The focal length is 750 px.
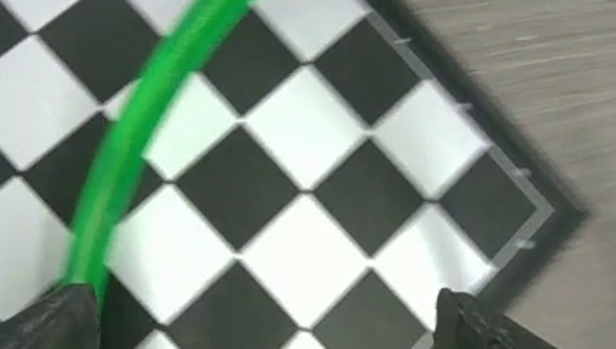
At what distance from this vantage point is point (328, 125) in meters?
0.29

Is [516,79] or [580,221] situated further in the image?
[516,79]

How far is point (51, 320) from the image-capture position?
4.65 inches

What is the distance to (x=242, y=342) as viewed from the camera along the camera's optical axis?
0.26 m

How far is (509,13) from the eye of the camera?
0.35 metres

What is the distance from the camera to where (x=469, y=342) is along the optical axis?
0.403ft

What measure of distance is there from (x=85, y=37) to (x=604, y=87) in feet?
0.76

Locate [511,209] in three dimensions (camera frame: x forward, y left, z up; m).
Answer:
(0.300, -0.080, -0.014)

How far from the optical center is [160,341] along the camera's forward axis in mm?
250

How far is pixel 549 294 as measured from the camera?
0.32 m

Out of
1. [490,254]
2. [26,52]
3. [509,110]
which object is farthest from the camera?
[509,110]

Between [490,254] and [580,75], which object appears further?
[580,75]

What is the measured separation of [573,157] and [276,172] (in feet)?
0.47

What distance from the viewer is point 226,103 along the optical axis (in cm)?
27.7

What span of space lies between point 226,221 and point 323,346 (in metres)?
0.06

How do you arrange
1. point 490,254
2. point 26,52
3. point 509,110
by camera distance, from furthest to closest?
point 509,110 → point 490,254 → point 26,52

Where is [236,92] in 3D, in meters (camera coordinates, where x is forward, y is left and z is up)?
(0.279, 0.027, 0.030)

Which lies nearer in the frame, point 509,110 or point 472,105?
point 472,105

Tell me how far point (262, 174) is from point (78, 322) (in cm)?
14.6

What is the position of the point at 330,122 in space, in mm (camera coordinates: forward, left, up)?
(287, -8, 19)

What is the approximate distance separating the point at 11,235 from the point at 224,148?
8.0cm

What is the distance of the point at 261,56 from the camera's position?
28.5cm

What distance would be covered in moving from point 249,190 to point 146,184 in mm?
37
